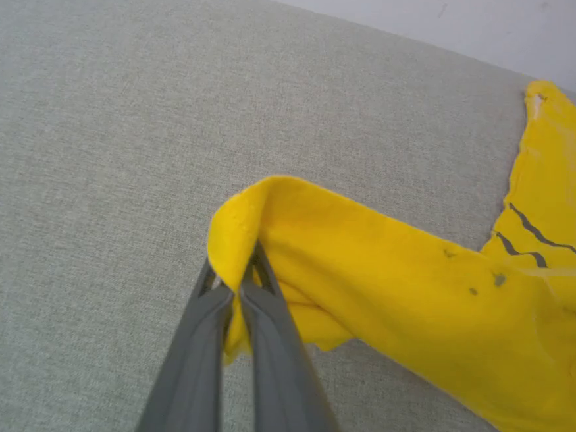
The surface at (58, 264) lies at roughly 14.7 centimeters from the camera.
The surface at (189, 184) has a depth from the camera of 18.4 centimeters.
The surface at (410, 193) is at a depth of 21.9 centimeters.
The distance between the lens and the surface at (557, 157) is 27.2 centimeters.
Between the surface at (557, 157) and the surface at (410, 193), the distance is 14.7 centimeters.
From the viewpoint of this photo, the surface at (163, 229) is 16.7 centimeters away.
